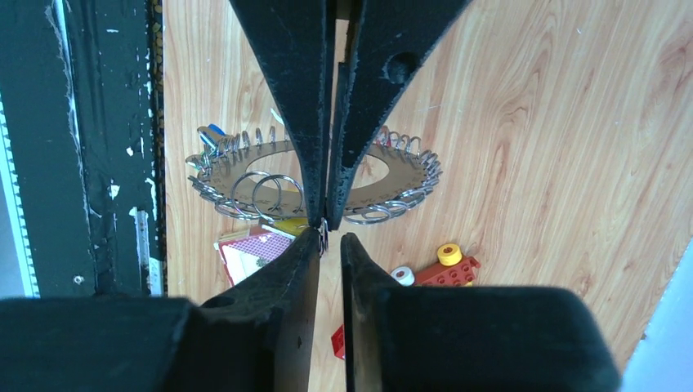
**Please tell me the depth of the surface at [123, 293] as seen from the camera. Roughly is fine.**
38 centimeters

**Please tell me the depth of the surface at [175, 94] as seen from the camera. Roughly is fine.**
32 centimeters

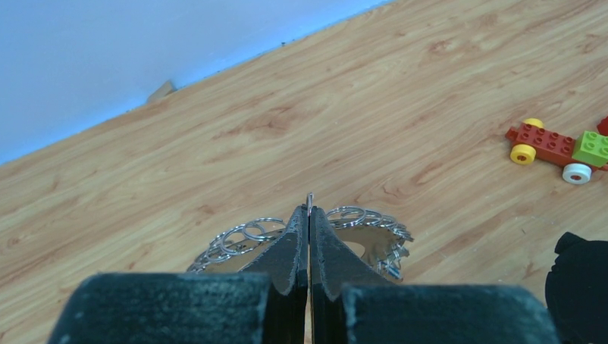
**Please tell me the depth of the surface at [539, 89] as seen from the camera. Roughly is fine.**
48 centimeters

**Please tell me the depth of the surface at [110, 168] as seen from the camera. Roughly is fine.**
50 centimeters

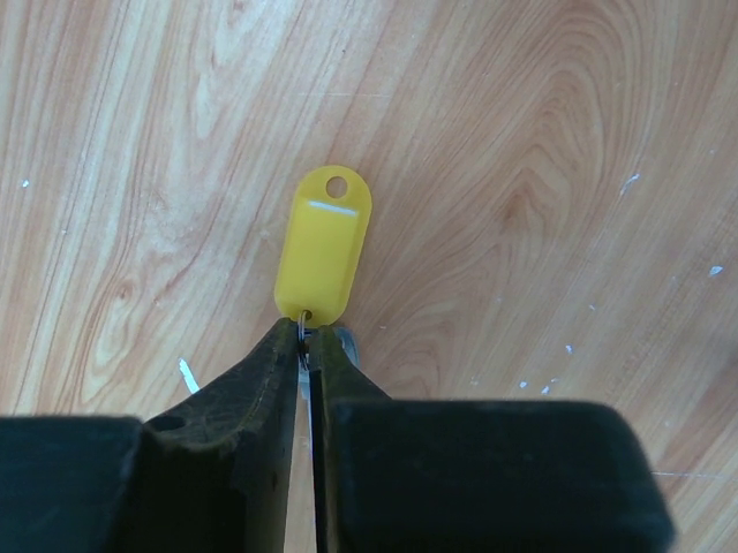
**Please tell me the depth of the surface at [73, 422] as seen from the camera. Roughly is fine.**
3 centimeters

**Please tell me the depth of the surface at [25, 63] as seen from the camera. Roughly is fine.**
12 centimeters

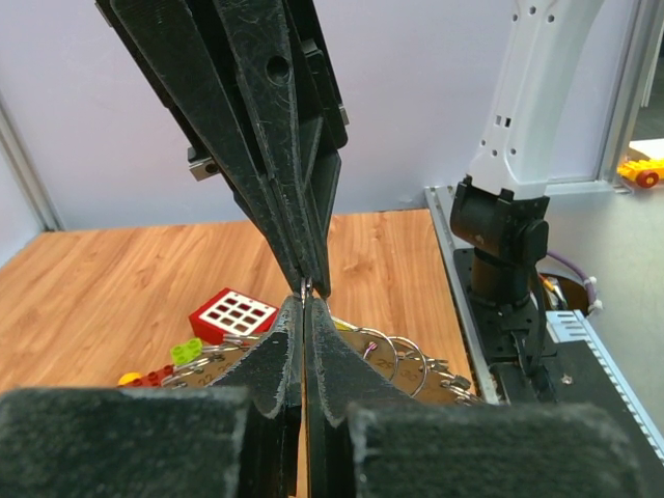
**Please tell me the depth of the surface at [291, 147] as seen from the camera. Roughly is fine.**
16 centimeters

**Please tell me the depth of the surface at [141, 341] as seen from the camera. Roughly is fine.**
53 centimeters

